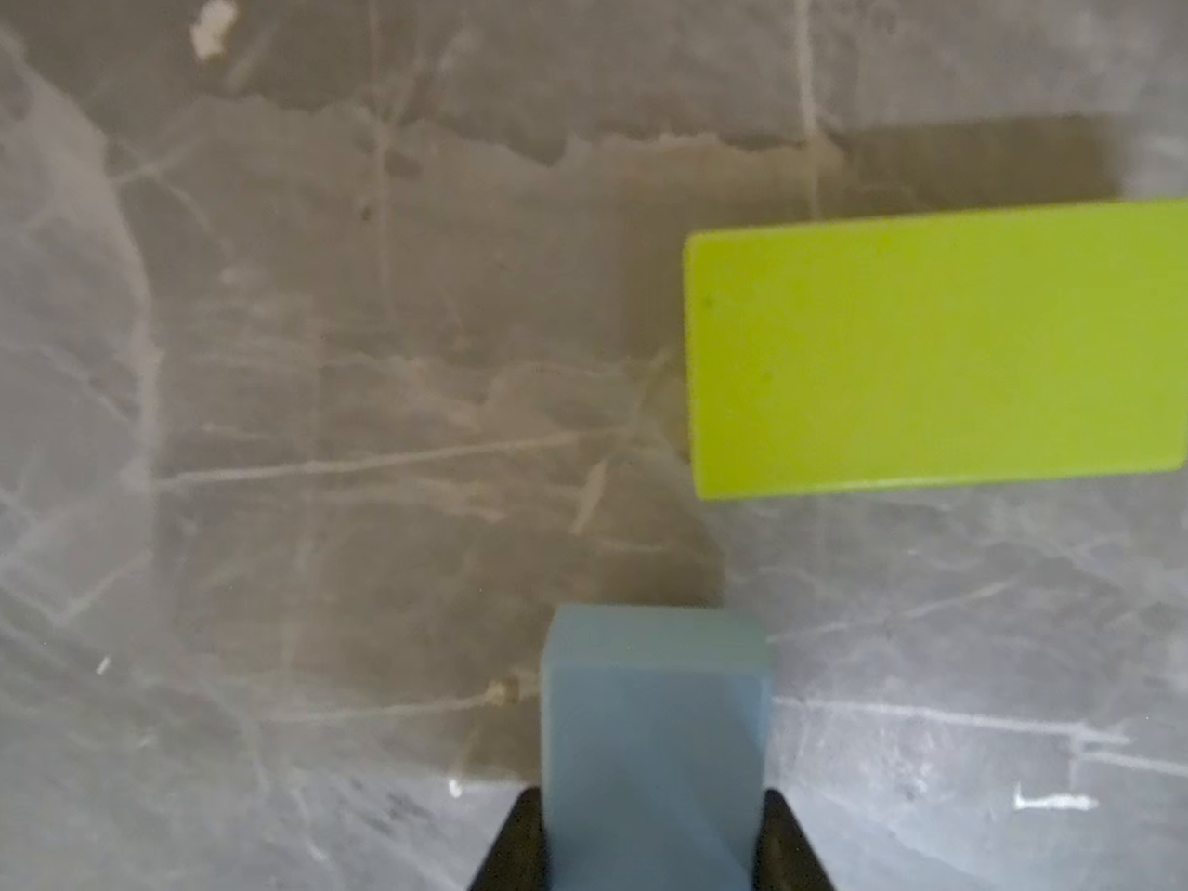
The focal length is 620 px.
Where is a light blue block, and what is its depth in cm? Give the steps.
Pixel: (655, 680)
Edges: (546, 824), (757, 830)
Apparent span = √((757 − 546)² + (830 − 824)²) = 211 px
Real span ≈ 2.7 cm
Distance = focal length × real span / apparent span = 620 × 2.7 / 211 = 7.9 cm
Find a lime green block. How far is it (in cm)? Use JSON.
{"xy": [933, 347], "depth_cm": 7.4}
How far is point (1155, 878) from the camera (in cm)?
10.8
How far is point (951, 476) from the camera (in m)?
0.078
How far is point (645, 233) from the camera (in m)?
0.086
